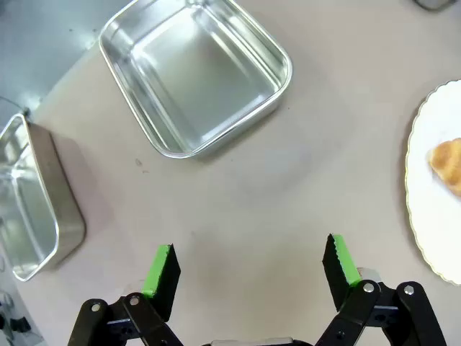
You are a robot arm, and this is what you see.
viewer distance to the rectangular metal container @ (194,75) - 254 millimeters
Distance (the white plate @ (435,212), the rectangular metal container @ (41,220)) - 460 millimeters
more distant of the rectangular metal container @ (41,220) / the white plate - The rectangular metal container
